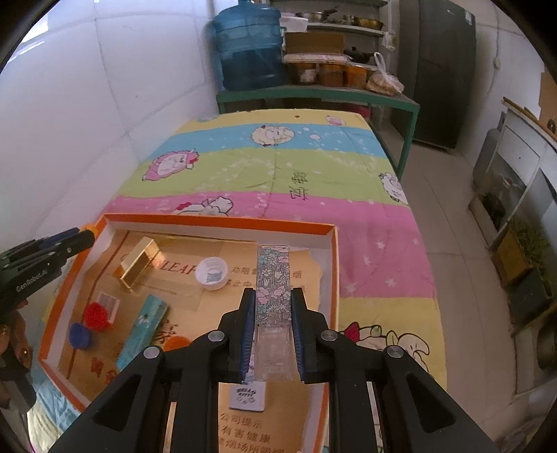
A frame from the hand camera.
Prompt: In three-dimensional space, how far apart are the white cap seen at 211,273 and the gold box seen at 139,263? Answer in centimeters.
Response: Best guess: 8.7 centimeters.

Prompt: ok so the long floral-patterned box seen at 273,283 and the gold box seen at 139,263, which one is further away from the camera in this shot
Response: I think the gold box.

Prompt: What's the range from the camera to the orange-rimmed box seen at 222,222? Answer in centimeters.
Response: Estimated at 20.5 centimeters.

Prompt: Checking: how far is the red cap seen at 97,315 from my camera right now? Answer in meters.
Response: The camera is 0.153 meters from the red cap seen at 97,315.

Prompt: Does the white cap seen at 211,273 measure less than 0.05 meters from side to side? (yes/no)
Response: yes

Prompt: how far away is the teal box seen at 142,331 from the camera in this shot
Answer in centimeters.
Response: Roughly 14.7 centimeters from the viewpoint.

